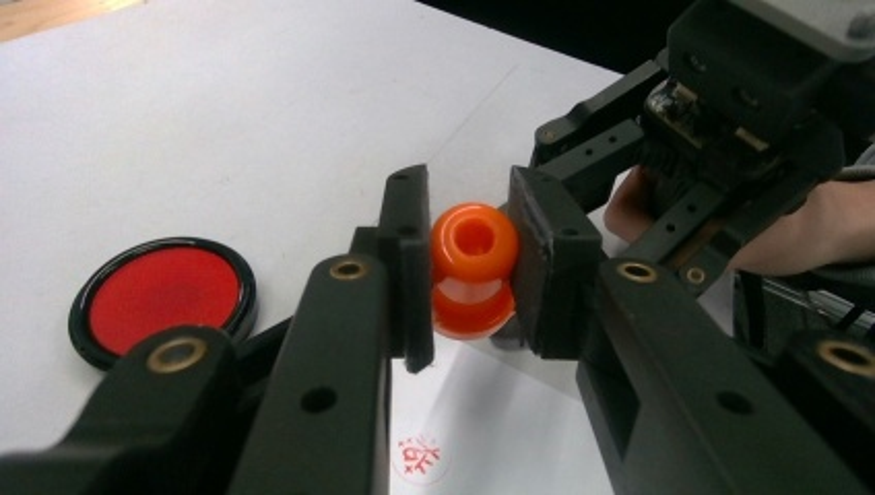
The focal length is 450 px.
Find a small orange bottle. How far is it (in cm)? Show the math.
Pixel: (475, 242)
Endpoints: (474, 203), (474, 337)
Apparent span = 337 - 203 = 134 px
True span ≈ 3.1 cm
Distance = focal length * true span / apparent span = 450 * 3.1 / 134 = 10.4 cm
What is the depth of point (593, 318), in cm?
7.7
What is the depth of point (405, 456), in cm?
17.1
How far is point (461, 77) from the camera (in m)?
0.377
